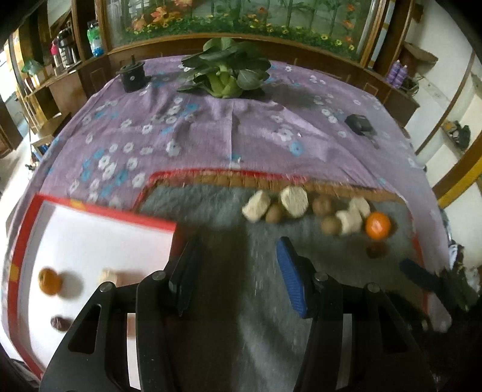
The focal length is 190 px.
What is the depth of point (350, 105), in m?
0.38
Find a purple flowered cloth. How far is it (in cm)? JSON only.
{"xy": [123, 138], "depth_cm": 24.6}
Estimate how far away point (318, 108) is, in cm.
33.4
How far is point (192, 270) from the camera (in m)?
0.09
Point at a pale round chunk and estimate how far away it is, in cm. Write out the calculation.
Pixel: (293, 197)
Opposite edges: (286, 187), (304, 213)
Size in the image = √((304 − 286)² + (213 − 187)²) = 32 px
Actual size ≈ 3.3 cm
Depth = focal length × actual size ÷ size in the image = 190 × 3.3 ÷ 32 = 19.6 cm
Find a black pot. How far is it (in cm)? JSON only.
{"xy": [133, 75], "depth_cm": 30.0}
